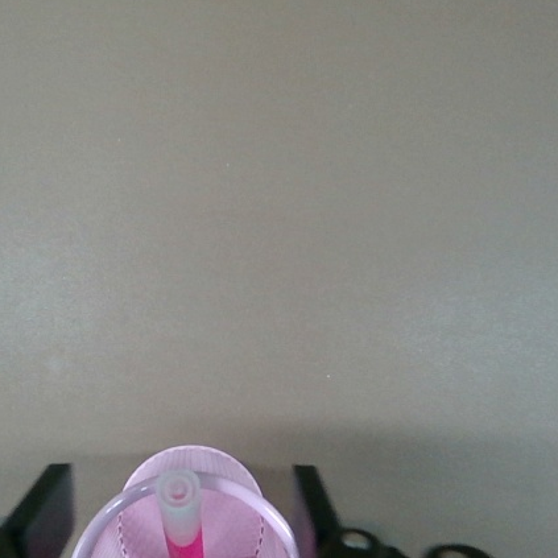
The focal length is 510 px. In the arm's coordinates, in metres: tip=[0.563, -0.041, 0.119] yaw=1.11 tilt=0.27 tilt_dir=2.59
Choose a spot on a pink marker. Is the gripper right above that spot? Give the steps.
Pink marker: at (186, 554)
Where the gripper would land: (182, 502)
Gap right in the picture ≈ 0.000 m
Gap up in the picture ≈ -0.027 m
Picture right, in the arm's axes = (cos(yaw), sin(yaw)) = (cos(1.11), sin(1.11)) = (0.445, 0.896)
Picture up, in the arm's axes = (-sin(yaw), cos(yaw)) = (-0.896, 0.445)
Move = gap right × picture right + gap up × picture up = 0.000 × (0.445, 0.896) + (-0.027) × (-0.896, 0.445) = (0.024, -0.012) m
Goal = tip + move = (0.563, -0.041) + (0.024, -0.012) = (0.587, -0.053) m
Distance to move = √(0.024² + (-0.012)²) = 0.027 m
Lined up (within 0.02 m)? 0.027 ≥ 0.02, so no
